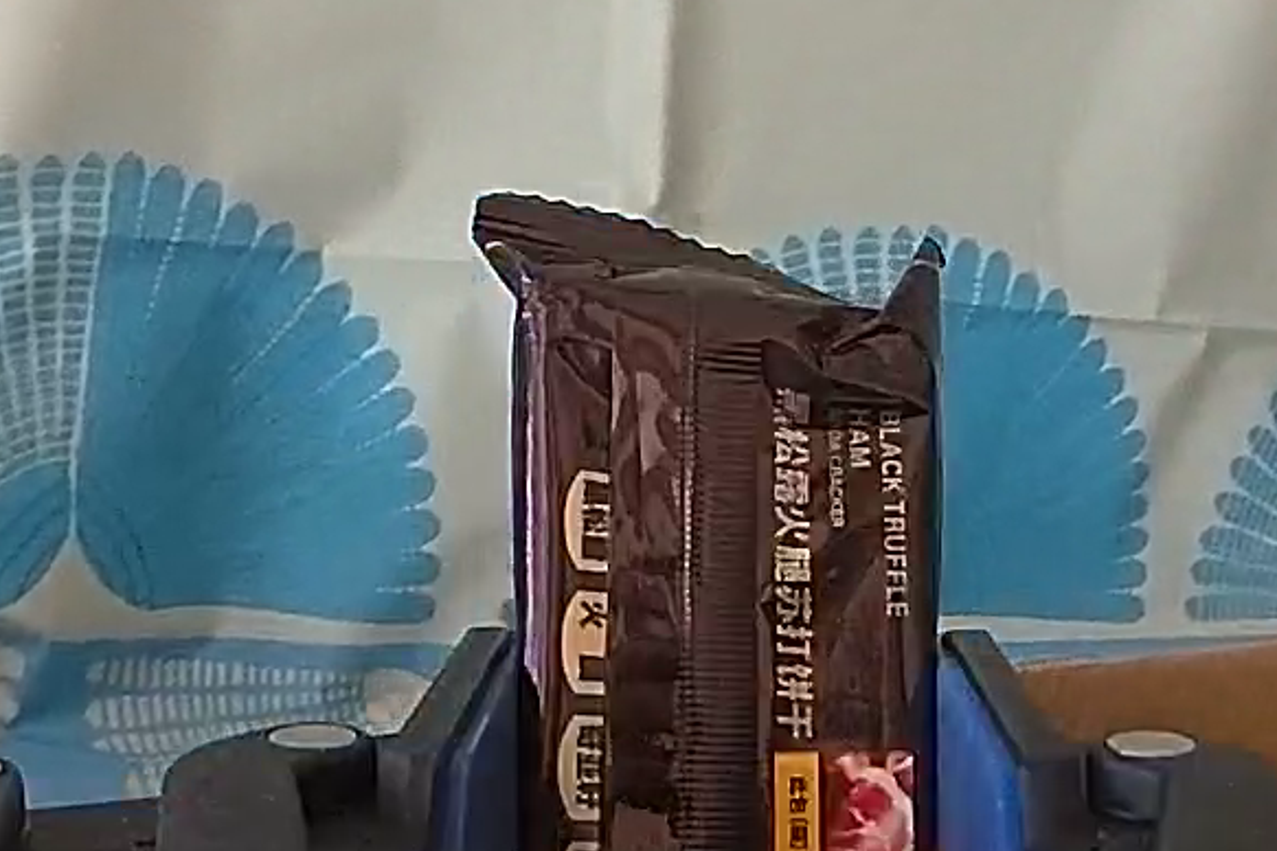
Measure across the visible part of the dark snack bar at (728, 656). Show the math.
Actual size: about 3.7 cm
Endpoints: (525, 658), (931, 656)
Size in pixels = sqrt((931 - 525)^2 + (658 - 656)^2) = 406 px
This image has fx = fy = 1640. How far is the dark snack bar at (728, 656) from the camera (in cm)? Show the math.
Distance from the camera = focal length * actual size / size in pixels = 1640 * 3.7 / 406 = 14.9 cm
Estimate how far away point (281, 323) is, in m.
0.557
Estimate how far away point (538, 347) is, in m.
0.155
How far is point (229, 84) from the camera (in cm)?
55.0
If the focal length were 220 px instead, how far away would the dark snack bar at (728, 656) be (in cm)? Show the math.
Distance from the camera = focal length * actual size / size in pixels = 220 * 3.7 / 406 = 2.0 cm
